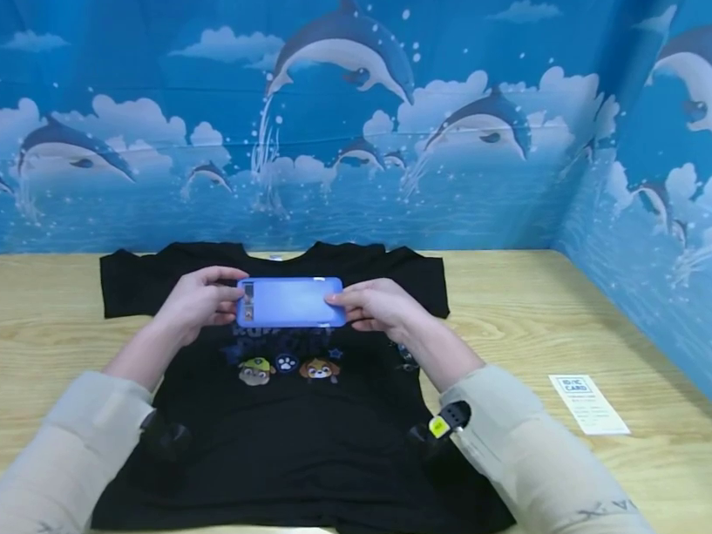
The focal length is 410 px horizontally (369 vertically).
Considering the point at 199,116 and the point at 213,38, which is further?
the point at 199,116

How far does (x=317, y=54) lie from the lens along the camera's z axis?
20.41 inches

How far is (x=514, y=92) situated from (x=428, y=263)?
29.4cm

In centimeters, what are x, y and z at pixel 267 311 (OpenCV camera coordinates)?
(-9.9, 5.6, 45.5)

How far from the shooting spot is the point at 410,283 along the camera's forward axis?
66.5cm

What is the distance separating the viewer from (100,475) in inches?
11.00

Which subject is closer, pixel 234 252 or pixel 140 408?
pixel 140 408

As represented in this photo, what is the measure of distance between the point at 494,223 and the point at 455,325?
24.4cm

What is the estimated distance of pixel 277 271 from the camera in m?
0.625

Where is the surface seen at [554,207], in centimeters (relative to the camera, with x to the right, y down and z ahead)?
(32.6, -11.0, 76.9)

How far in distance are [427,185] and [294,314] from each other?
349mm

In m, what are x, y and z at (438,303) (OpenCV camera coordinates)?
(0.120, 0.060, 0.646)

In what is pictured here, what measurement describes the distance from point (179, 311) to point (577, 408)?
47.8 centimetres

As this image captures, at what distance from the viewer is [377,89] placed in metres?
0.575

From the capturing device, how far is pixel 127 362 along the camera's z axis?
0.334 m

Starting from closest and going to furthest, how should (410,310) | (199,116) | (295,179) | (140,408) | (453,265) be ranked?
(140,408) < (410,310) < (199,116) < (295,179) < (453,265)

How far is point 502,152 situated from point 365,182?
0.207m

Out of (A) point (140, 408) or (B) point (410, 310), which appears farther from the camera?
(B) point (410, 310)

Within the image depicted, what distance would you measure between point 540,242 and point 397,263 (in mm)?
280

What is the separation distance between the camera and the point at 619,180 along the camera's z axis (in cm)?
65.5

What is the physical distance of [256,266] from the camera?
2.091 ft

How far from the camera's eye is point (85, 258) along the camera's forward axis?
0.621 metres

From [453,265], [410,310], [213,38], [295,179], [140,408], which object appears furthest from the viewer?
[453,265]
